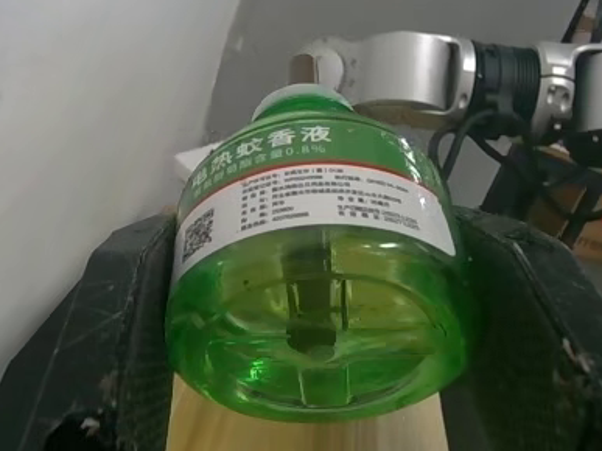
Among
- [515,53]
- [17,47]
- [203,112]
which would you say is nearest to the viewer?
[17,47]

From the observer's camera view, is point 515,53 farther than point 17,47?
Yes

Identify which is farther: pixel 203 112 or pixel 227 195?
pixel 203 112

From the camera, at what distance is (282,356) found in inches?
3.32

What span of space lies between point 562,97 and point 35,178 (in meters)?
0.300

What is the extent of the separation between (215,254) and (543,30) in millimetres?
638

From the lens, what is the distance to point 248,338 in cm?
8.1

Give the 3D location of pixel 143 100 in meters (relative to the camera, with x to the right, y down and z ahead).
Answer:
(-0.117, -0.093, 0.443)

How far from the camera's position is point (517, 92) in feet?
1.182

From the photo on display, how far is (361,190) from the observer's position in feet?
0.258

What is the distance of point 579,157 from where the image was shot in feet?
1.227

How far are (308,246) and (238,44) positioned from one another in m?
0.612

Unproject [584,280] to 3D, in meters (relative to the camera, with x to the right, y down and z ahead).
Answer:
(0.032, 0.006, 0.072)

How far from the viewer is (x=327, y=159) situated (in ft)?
0.266

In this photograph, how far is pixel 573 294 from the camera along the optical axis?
0.070 metres

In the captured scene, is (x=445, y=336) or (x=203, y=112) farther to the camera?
(x=203, y=112)

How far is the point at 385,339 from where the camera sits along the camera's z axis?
0.273 feet

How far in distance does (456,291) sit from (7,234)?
0.290 meters

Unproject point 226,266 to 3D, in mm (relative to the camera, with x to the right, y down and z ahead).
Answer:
(-9, 5, 76)

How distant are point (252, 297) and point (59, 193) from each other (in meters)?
0.313

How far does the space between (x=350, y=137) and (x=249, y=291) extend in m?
0.025

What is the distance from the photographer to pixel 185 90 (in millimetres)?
555

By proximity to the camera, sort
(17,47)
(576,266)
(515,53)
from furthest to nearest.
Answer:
(515,53) → (17,47) → (576,266)
